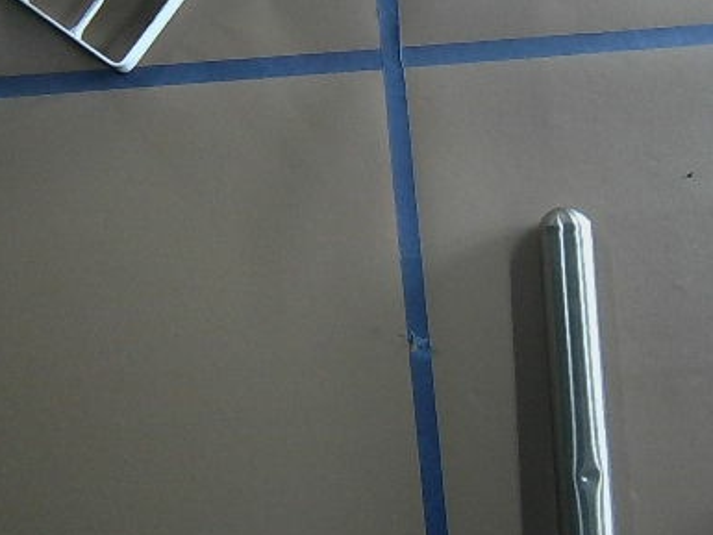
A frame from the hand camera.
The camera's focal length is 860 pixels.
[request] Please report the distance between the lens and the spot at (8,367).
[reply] approx. 387 mm
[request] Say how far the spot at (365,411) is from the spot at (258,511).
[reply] approx. 64 mm
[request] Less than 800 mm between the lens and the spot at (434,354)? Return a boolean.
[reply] true
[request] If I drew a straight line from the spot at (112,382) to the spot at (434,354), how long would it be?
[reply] approx. 144 mm
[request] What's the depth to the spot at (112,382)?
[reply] approx. 389 mm
